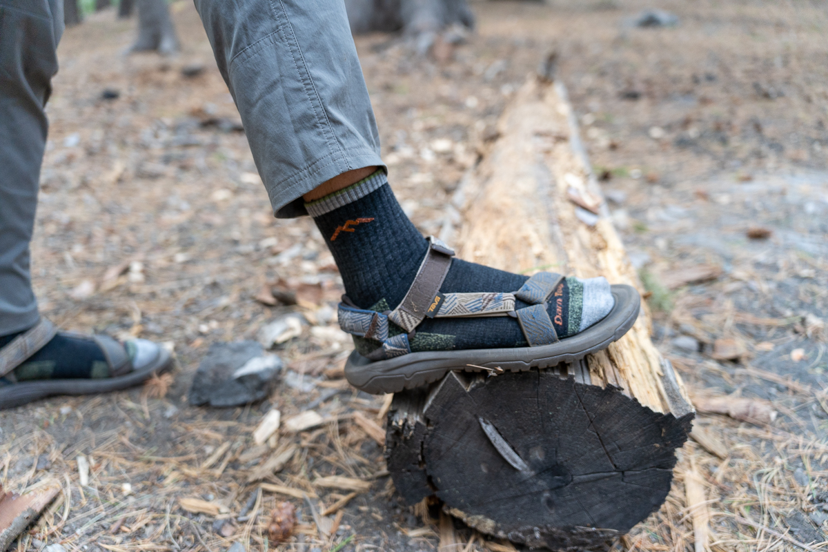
the teva sandal near (501, 303) est. width	121 mm.
the small rock near (234, 375) est. width	80 mm.
the treaded outsole near (467, 357) depth estimate	535 mm.
larger of pair the treaded outsole near (467, 357) and the small rock near (234, 375)	The treaded outsole.
the teva sandal near (501, 303) longest dimension	271 mm.
